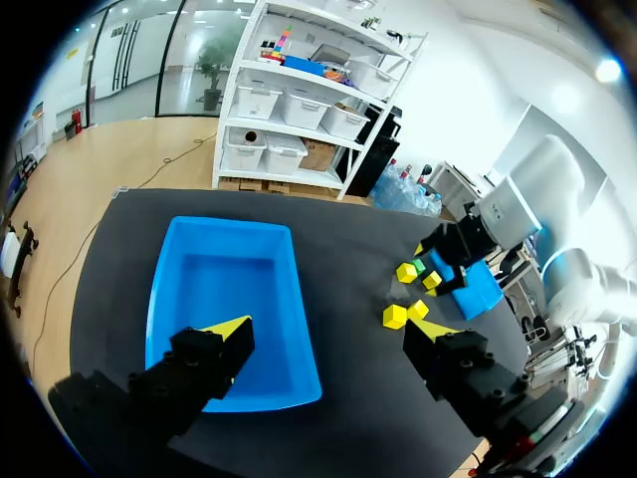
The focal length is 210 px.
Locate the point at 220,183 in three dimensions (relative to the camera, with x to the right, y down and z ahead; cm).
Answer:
(-80.8, -44.8, 138.0)

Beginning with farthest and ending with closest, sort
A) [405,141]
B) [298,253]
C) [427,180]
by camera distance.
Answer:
1. [427,180]
2. [405,141]
3. [298,253]

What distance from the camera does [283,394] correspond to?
0.202m

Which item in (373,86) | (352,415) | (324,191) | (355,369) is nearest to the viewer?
(352,415)

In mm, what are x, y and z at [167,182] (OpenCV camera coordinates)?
(-1199, -455, 1180)

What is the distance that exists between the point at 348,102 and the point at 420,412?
206.8 centimetres

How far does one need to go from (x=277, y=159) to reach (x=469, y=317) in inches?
57.46

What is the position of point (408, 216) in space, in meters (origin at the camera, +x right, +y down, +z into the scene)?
(0.261, -0.088, 0.645)

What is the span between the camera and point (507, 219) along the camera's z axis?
0.712 ft

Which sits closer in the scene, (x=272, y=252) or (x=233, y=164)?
(x=272, y=252)

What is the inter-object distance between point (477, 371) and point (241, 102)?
1.475 meters

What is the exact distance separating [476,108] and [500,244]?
282.1 centimetres

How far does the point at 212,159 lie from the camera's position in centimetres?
152.9

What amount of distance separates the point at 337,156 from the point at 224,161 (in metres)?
1.054

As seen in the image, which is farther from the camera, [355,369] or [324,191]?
[324,191]

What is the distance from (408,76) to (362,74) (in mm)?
342

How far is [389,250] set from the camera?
477 millimetres

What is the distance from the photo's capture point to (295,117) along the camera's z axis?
47.75 inches

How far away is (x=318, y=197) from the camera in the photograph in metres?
1.776

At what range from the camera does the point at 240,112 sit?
1.076m

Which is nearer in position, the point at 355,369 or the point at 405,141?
the point at 355,369

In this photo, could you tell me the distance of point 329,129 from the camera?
1383 millimetres

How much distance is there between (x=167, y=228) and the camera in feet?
0.914
